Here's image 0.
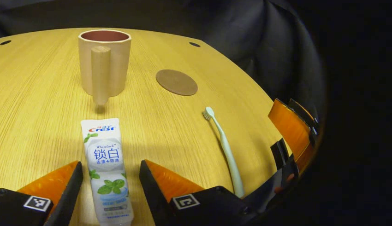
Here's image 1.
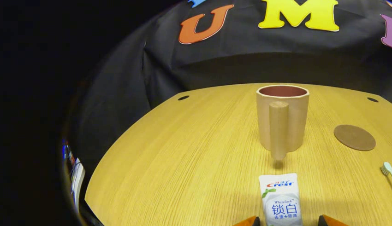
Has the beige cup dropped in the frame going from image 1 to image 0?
no
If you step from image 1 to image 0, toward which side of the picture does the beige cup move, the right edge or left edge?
left edge
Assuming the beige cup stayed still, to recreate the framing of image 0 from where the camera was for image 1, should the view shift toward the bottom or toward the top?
toward the bottom
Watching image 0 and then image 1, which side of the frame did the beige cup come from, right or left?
left
